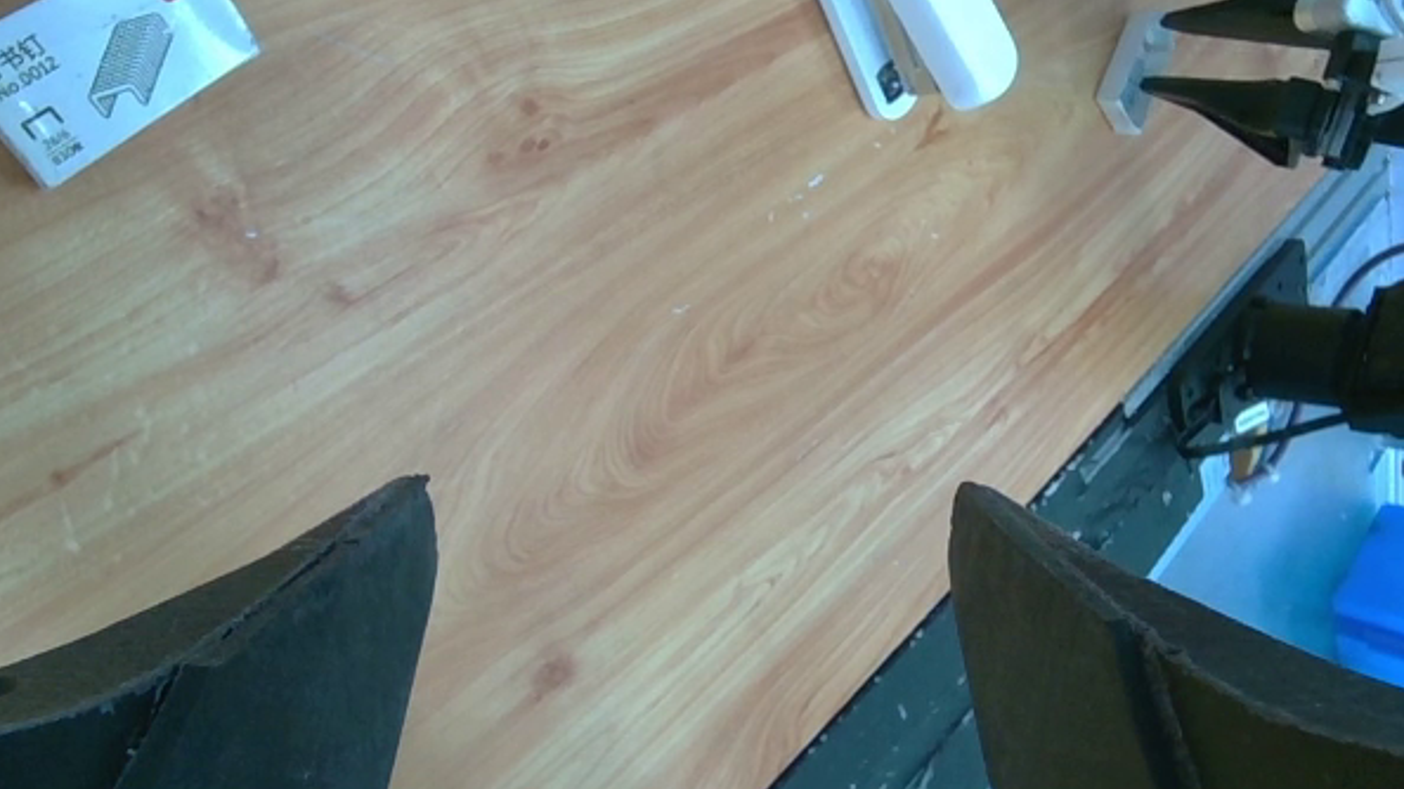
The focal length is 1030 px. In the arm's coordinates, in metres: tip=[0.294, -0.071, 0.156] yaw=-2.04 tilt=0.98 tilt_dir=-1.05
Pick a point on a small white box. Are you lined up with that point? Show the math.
Small white box: at (107, 53)
Spot straight below the gripper: (315, 385)
Gap right in the picture ≈ -0.049 m
Gap up in the picture ≈ 0.075 m
Picture right, in the arm's axes = (cos(yaw), sin(yaw)) = (cos(-2.04), sin(-2.04)) = (-0.452, -0.892)
Picture up, in the arm's axes = (-sin(yaw), cos(yaw)) = (0.892, -0.452)
Move = gap right · picture right + gap up · picture up = -0.049 · (-0.452, -0.892) + 0.075 · (0.892, -0.452) = (0.089, 0.010) m
New position = tip + move = (0.294, -0.071) + (0.089, 0.010) = (0.383, -0.061) m
Distance to move = √(0.089² + 0.010²) = 0.090 m
Lined up (within 0.02 m)? 0.090 ≥ 0.02, so no
